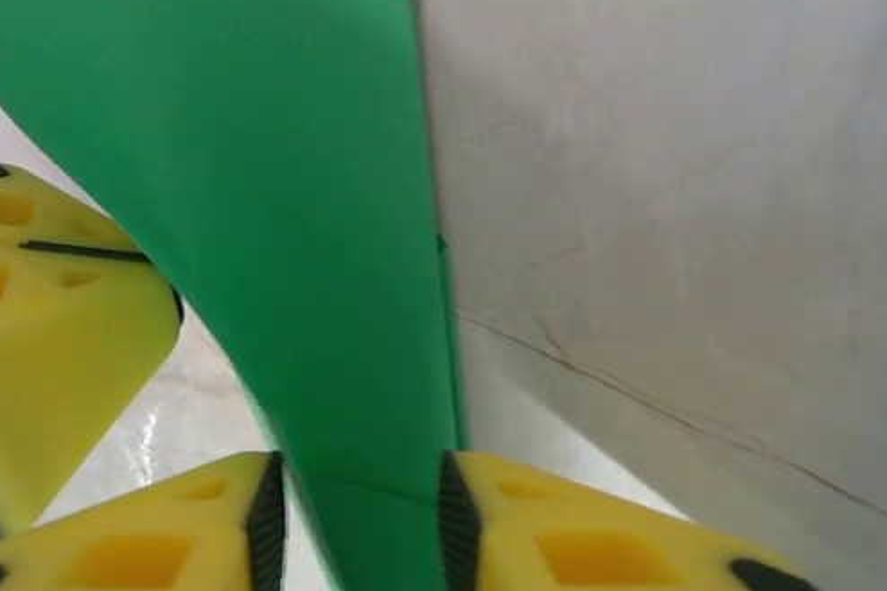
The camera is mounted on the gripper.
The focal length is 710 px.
- measured fingertip distance to the paper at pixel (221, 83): 69 mm.
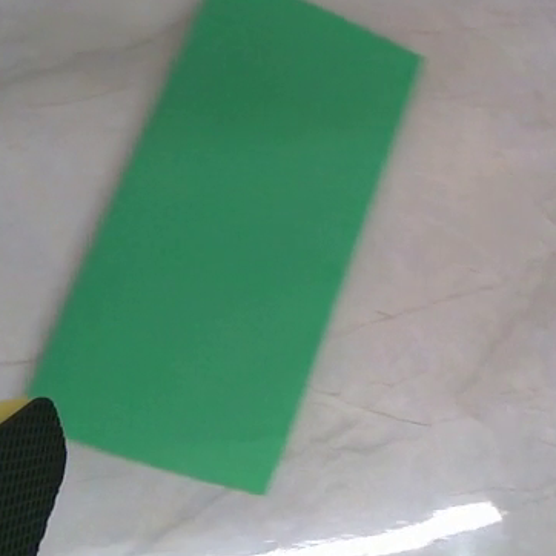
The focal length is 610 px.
- measured fingertip distance to the green sheet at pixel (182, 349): 161 mm.
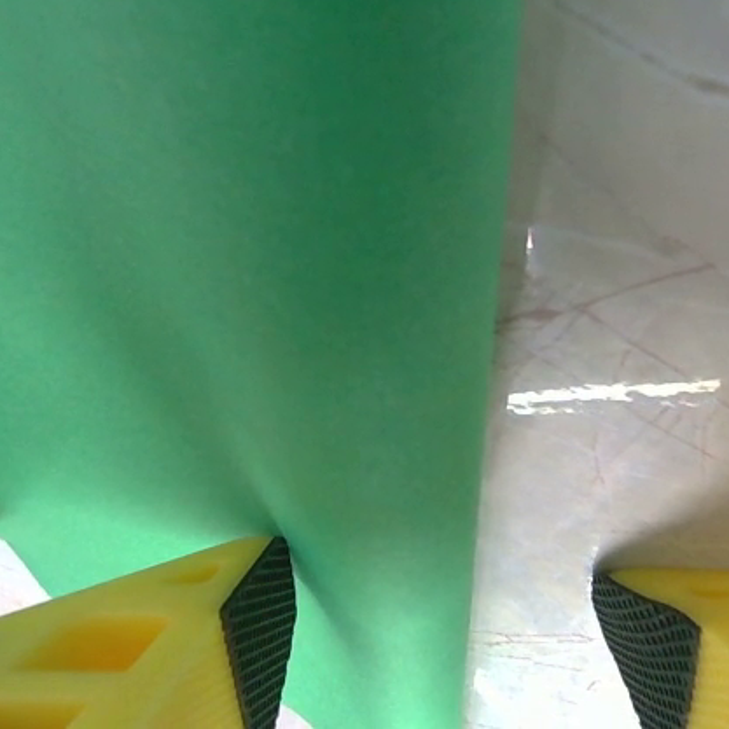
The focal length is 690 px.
- measured fingertip distance to the green sheet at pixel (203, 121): 67 mm.
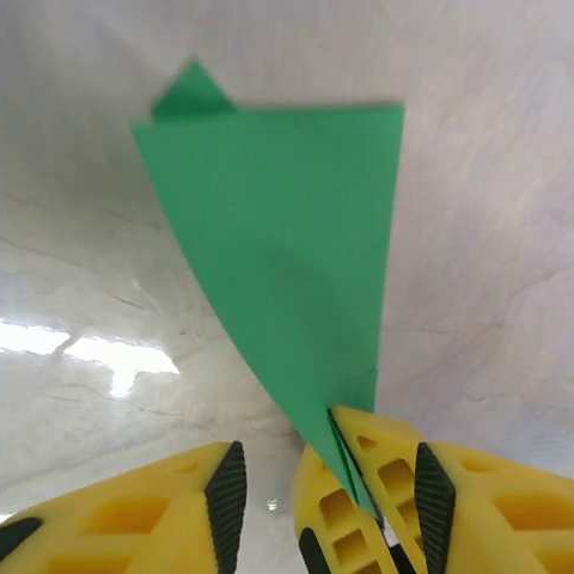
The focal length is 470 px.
- measured fingertip distance to the green sheet at pixel (278, 196): 77 mm.
